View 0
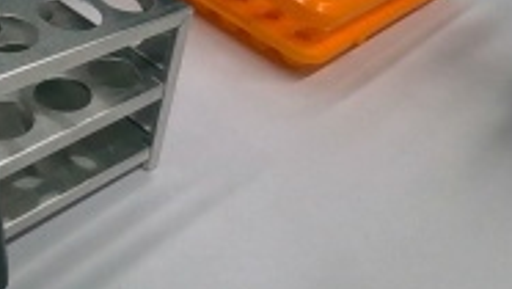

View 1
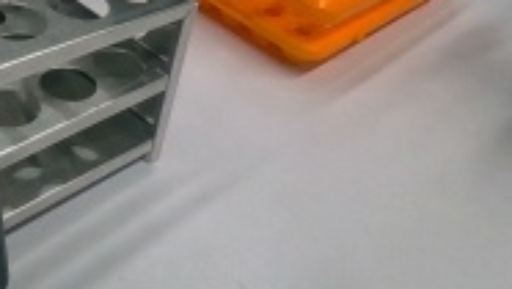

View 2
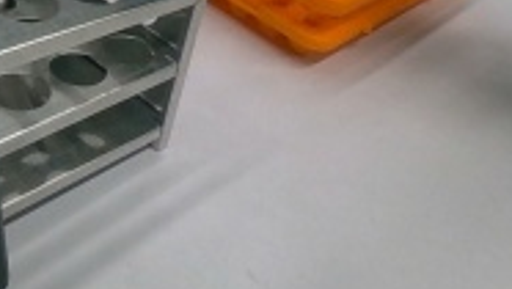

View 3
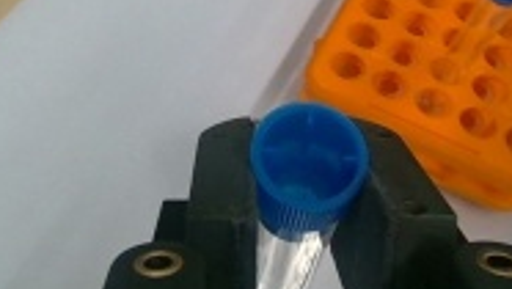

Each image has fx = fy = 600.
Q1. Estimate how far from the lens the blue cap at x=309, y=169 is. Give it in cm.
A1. 9.4 centimeters

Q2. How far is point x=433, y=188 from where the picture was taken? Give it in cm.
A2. 8.4 centimeters

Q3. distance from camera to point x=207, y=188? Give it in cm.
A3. 8.4 centimeters

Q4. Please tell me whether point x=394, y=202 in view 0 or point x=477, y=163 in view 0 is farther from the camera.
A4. point x=477, y=163 in view 0

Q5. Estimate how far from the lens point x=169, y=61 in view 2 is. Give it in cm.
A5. 21.5 centimeters

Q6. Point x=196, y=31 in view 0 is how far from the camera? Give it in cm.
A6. 33.4 centimeters

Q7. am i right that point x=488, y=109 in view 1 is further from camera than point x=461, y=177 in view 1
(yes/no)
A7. yes

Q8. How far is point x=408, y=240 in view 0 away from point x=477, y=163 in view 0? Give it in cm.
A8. 8.3 centimeters

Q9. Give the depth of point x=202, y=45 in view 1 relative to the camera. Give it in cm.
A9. 32.3 centimeters

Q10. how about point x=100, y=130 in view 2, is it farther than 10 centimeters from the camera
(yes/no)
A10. yes

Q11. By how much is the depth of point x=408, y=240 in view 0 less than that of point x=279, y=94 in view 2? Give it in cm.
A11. 4.5 centimeters

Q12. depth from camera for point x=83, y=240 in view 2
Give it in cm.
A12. 19.9 centimeters

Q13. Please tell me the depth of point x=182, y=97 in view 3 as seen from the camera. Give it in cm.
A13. 33.6 centimeters

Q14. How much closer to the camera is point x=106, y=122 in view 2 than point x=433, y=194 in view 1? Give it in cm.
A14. 6.2 centimeters

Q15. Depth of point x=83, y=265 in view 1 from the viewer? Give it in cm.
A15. 19.7 centimeters

